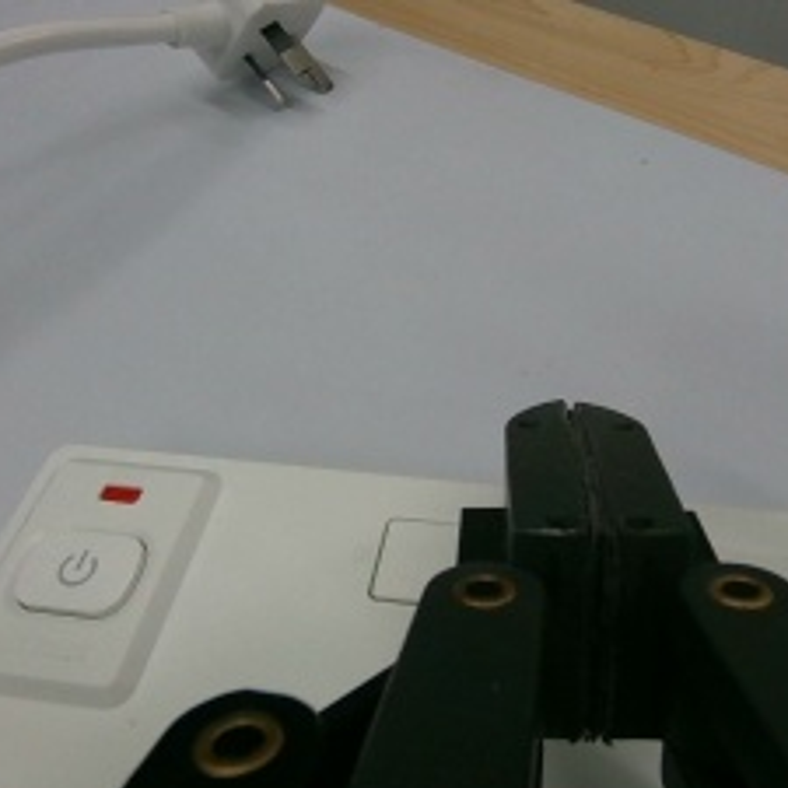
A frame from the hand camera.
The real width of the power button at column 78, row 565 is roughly 1.8 centimetres.
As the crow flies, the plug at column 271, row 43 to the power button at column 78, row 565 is 18.5 centimetres.
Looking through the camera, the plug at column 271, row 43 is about 23.5 centimetres away.
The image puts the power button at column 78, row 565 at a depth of 11.3 centimetres.
